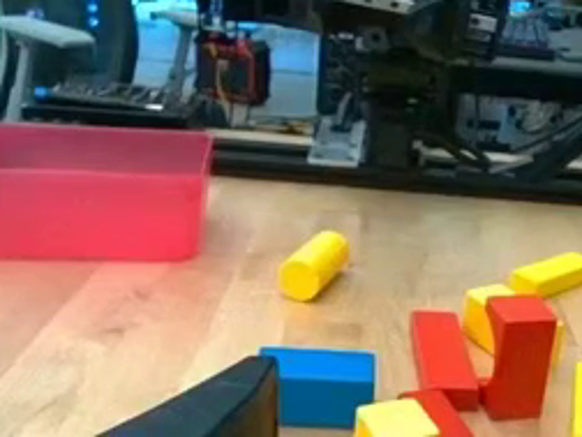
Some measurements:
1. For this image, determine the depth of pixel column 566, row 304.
20.1 inches
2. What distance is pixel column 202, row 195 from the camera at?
21.8 inches
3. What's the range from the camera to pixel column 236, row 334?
18.2 inches
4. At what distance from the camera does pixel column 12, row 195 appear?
21.3 inches
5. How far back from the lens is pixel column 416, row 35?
20.2 inches
